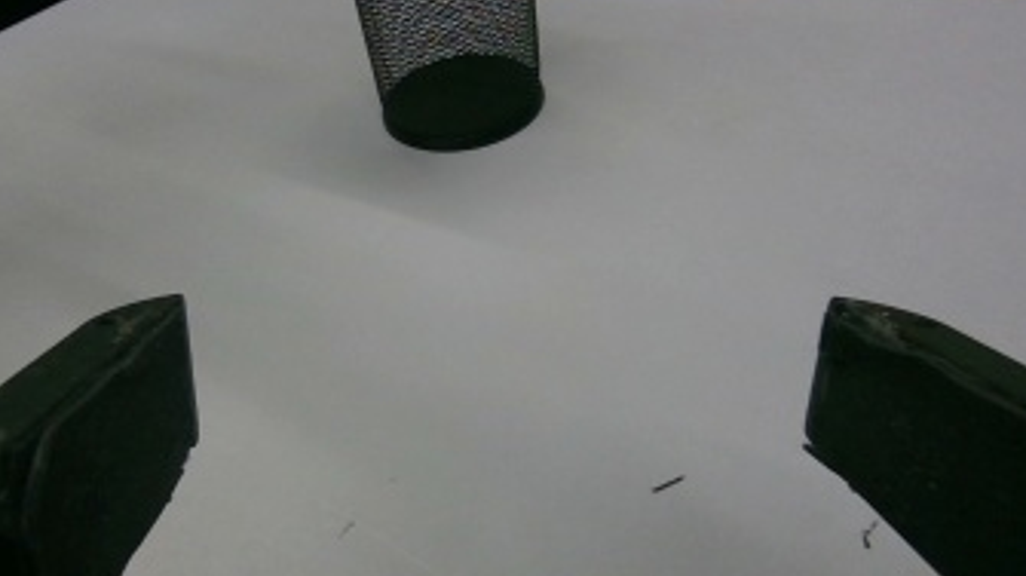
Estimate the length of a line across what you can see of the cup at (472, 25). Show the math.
Real span: about 7.3 cm
Edge pixels: (365, 34), (533, 20)
Apparent span = sqrt((533 - 365)^2 + (34 - 20)^2) = 169 px
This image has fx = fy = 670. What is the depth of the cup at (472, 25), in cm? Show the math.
Distance = focal length * real span / apparent span = 670 * 7.3 / 169 = 28.9 cm
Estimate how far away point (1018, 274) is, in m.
0.215
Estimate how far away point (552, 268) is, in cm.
25.1
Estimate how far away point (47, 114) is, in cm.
41.8
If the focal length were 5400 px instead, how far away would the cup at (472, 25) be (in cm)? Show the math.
Distance = focal length * real span / apparent span = 5400 * 7.3 / 169 = 233.3 cm
